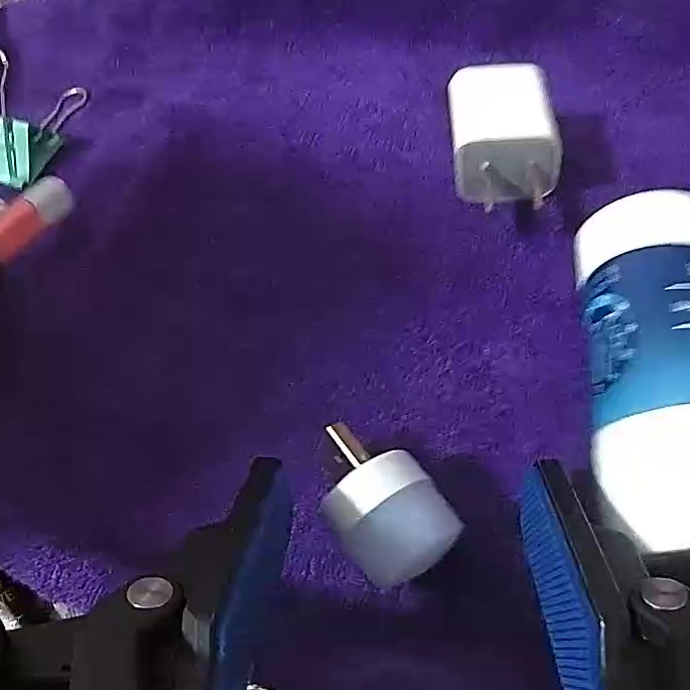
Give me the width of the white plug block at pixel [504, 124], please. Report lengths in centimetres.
Best guess: 2.7 centimetres.

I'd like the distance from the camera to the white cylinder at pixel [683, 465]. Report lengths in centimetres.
It's about 9.9 centimetres away.

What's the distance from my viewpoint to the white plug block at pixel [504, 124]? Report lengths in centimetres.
It's 15.2 centimetres away.

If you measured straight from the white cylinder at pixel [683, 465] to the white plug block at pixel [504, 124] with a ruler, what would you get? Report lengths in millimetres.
roughly 95 millimetres

